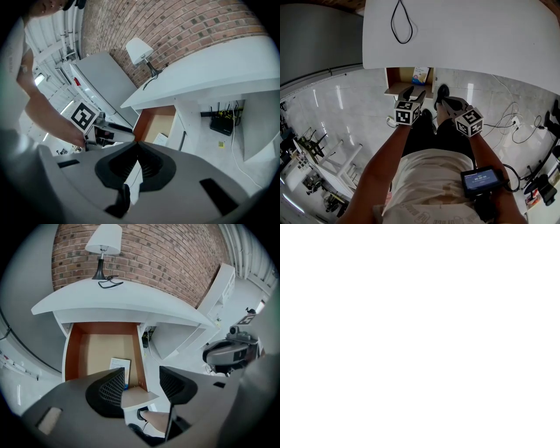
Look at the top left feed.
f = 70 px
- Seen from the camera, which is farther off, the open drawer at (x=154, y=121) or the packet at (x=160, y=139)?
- The open drawer.
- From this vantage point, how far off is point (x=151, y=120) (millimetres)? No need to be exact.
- Roughly 522 mm.
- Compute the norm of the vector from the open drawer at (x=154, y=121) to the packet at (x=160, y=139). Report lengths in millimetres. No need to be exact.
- Roughly 162 mm.
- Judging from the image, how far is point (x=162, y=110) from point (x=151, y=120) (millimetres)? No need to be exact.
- Roughly 144 mm.
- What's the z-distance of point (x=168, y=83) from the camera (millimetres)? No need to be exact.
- Roughly 196 mm.
